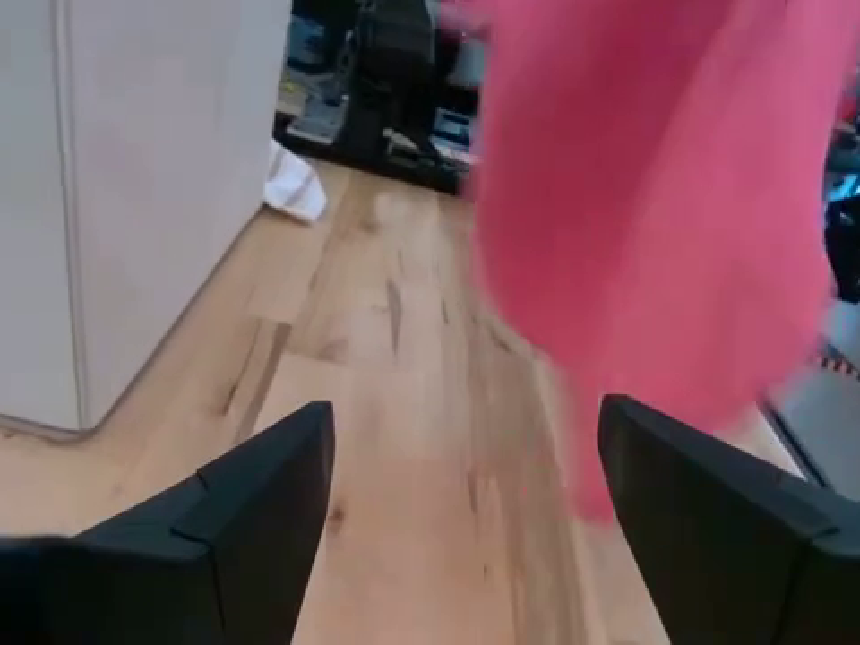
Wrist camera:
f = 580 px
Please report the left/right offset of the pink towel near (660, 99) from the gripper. right 2.2 inches
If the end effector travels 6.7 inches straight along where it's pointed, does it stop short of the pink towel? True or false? false
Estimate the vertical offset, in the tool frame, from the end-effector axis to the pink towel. up 2.4 inches
